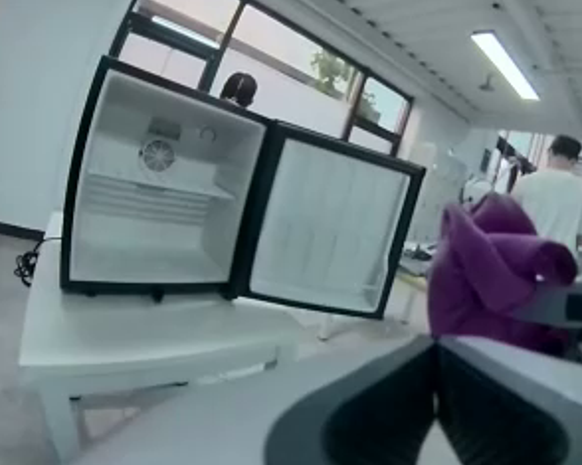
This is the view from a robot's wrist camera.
- what depth is the spot at x=478, y=56 at
No need to be exact.
- The spot at x=478, y=56 sits about 2.3 m away.
- Tell which is farther away: the spot at x=315, y=90 or the spot at x=573, y=402.
- The farther one is the spot at x=315, y=90.
- Based on this photo, what's the distance between the spot at x=438, y=175 and the spot at x=246, y=28? No need to be exact.
- I'd say 2.8 m.
- When you look at this photo, can you tell me which of the two, the spot at x=246, y=28 or the spot at x=240, y=230, is positioned farther away from the camera that took it?
- Farther: the spot at x=246, y=28
- how far away is the spot at x=198, y=329 from the camera in this shot
No need to be exact.
- About 0.7 m from the camera.
